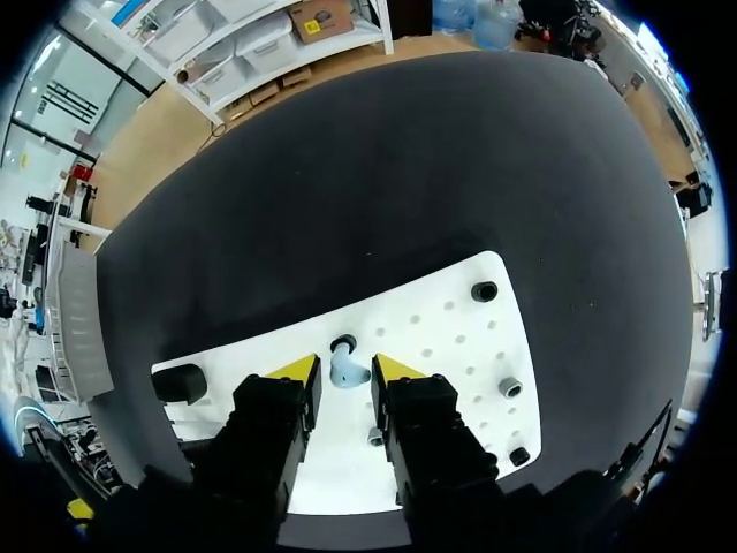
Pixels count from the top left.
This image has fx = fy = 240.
* **the point at (288, 74) depth value:** 106 centimetres
* **estimated 3D distance, the point at (267, 293) to the point at (518, 189):** 18 centimetres
* **camera-to-point at (518, 189) distance:** 13 centimetres
* **closest between the point at (249, 111) and the point at (519, 161):** The point at (519, 161)
